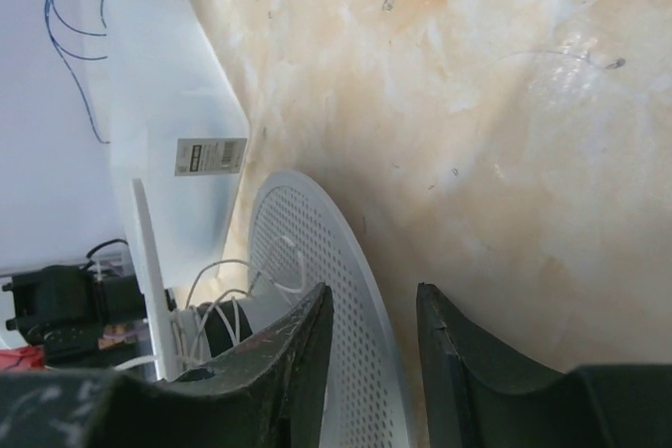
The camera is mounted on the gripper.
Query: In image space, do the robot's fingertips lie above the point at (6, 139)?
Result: no
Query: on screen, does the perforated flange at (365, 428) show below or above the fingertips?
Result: below
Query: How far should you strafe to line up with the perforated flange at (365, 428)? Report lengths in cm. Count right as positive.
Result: -0.5
